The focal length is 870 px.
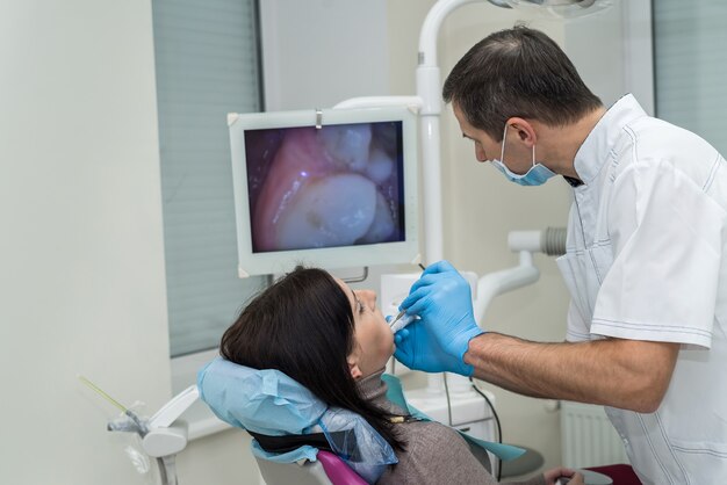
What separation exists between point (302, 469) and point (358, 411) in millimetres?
163

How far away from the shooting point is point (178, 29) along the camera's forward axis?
9.04 feet

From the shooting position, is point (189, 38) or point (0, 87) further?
point (189, 38)

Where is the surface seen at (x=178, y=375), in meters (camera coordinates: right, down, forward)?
(-0.57, 0.41, 2.67)

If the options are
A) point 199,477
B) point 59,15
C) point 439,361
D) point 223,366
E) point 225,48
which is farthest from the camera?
point 225,48

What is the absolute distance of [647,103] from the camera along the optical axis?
295cm

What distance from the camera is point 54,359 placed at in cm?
199

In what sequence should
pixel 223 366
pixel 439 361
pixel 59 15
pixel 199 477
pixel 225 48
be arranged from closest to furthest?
pixel 223 366 → pixel 439 361 → pixel 59 15 → pixel 199 477 → pixel 225 48

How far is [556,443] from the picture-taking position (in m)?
3.27

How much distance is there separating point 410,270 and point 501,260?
1.16 feet

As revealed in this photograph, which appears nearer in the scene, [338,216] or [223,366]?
[223,366]

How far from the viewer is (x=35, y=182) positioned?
1.95 metres

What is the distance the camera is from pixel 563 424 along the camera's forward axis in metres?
3.00

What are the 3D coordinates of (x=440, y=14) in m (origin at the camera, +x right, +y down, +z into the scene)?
(0.20, -0.58, 2.22)

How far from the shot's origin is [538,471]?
3043 mm

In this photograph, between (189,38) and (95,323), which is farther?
(189,38)

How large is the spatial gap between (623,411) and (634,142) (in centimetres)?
52

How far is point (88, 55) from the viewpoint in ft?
6.72

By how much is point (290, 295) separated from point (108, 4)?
1025 mm

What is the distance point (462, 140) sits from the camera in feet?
10.3

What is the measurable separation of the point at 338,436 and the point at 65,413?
3.09ft

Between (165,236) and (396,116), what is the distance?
0.99 m

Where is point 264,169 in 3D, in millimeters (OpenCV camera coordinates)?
(-229, -168, 2004)
